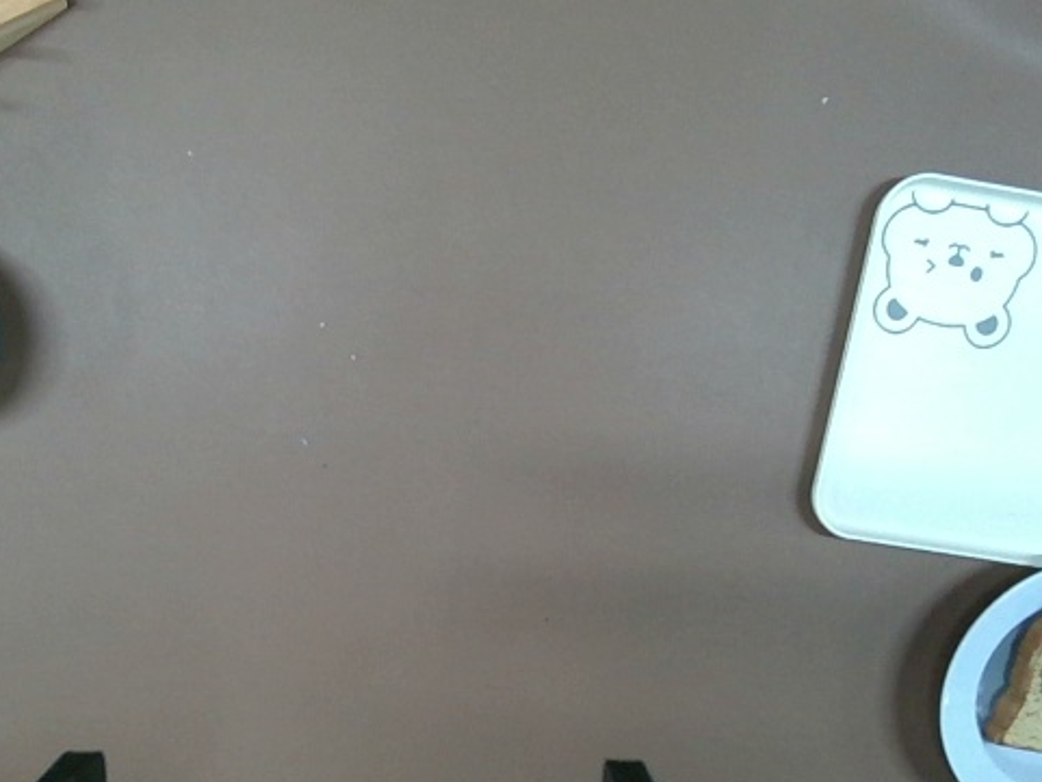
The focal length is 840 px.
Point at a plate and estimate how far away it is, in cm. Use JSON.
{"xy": [954, 455], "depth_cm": 62.6}
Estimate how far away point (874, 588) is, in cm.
64.1
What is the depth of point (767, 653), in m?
0.65
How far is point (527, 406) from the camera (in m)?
0.61
